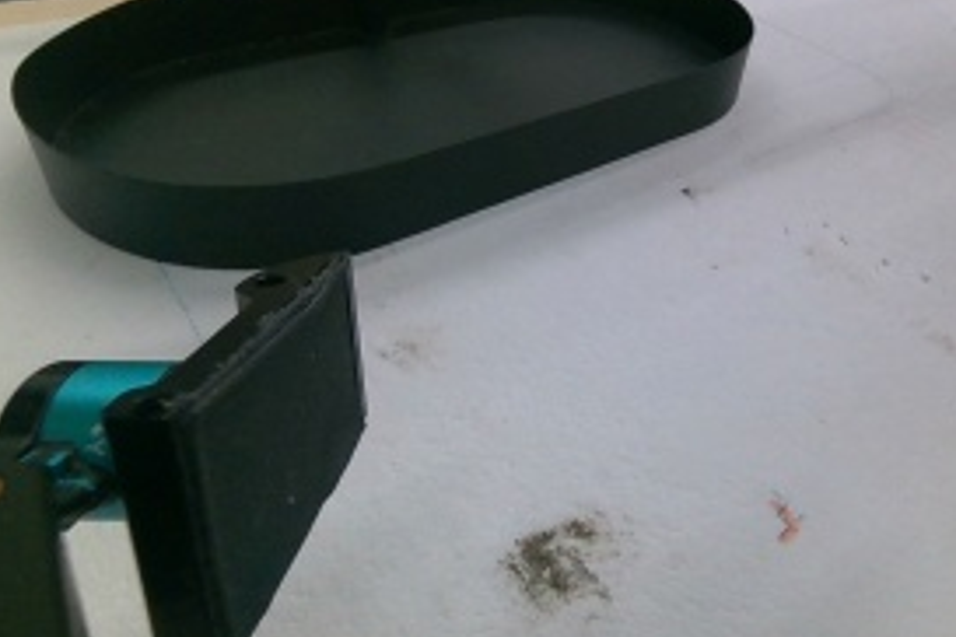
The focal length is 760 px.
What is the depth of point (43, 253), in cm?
22.3
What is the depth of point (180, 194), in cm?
21.0
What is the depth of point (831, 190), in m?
0.301
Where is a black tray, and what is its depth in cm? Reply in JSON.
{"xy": [267, 124], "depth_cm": 28.9}
